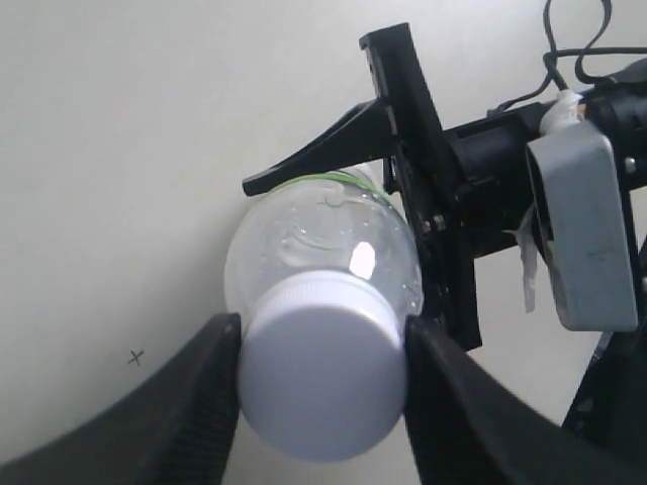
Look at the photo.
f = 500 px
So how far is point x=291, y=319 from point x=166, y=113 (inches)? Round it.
Approx. 10 inches.
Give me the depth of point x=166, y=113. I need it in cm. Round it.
Approx. 31 centimeters.
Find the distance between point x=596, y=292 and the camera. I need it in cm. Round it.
Approx. 18 centimeters.
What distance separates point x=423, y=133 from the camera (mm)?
Approx. 222 millimeters.
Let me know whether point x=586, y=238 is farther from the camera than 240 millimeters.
Nope.
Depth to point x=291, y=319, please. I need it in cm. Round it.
Approx. 10 centimeters.
